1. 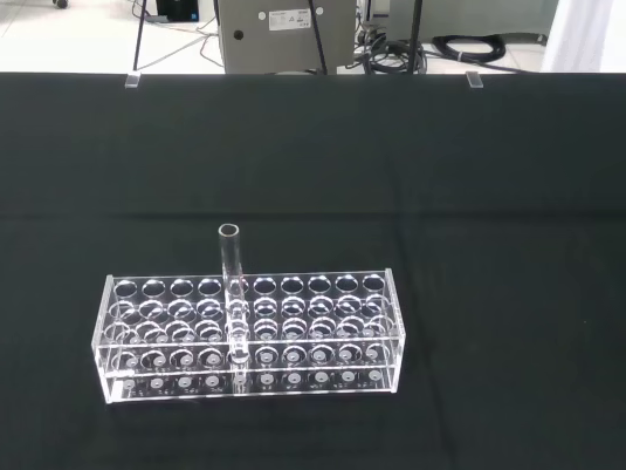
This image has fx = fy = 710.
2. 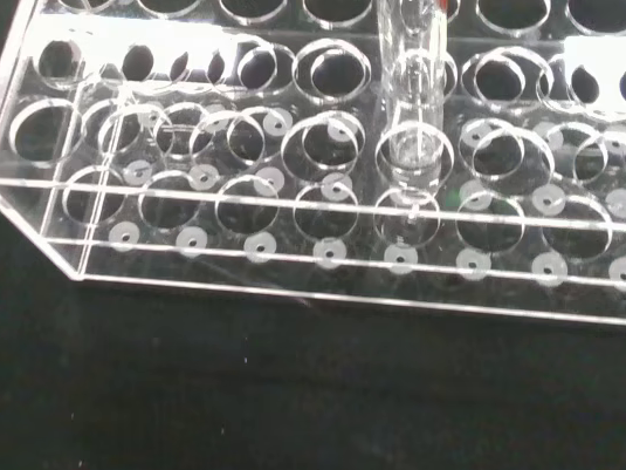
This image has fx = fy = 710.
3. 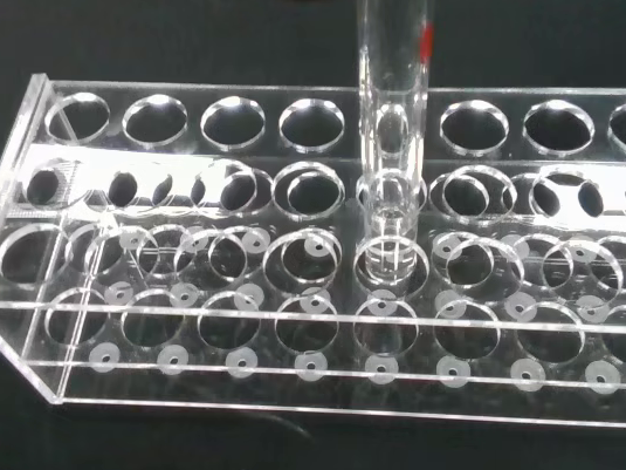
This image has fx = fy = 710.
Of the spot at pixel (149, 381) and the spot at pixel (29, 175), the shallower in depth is the spot at pixel (29, 175).
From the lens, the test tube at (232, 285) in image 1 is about 22.8 inches away.
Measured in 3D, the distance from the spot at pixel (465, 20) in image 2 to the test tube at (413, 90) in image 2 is 1.2 inches.
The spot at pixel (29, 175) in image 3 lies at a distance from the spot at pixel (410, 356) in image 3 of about 5.2 inches.
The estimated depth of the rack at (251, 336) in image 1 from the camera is 23.4 inches.
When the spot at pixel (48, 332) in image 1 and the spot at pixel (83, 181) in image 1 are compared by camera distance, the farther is the spot at pixel (83, 181) in image 1.
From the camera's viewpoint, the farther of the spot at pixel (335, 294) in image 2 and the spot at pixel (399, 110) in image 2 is the spot at pixel (335, 294) in image 2.
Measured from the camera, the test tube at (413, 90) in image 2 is 7.4 inches away.
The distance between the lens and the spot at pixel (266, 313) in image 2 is 9.4 inches.
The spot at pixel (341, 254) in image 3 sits 8.0 inches from the camera.
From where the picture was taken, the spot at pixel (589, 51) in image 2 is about 7.7 inches away.
